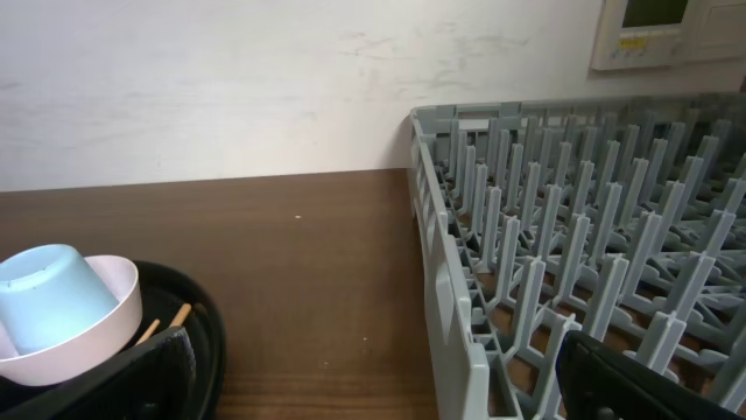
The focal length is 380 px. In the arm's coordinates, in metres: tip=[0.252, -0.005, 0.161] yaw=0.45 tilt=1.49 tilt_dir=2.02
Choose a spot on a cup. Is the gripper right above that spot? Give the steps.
Cup: pixel (58, 299)
Going straight down, the gripper lands: below the image
Gap right in the image ≈ -0.244 m
Gap up in the image ≈ 0.148 m
Image right, in the arm's axes = (cos(yaw), sin(yaw)) = (cos(0.45), sin(0.45)) = (0.900, 0.435)
Image up, in the arm's axes = (-sin(yaw), cos(yaw)) = (-0.435, 0.900)
Move = gap right * image right + gap up * image up = -0.244 * (0.900, 0.435) + 0.148 * (-0.435, 0.900) = (-0.284, 0.027) m
Goal = tip + move = (0.252, -0.005) + (-0.284, 0.027) = (-0.032, 0.022) m
Length of the move = sqrt((-0.284)^2 + 0.027^2) = 0.285 m
Lined up (within 0.02 m)? 0.285 >= 0.02, so no
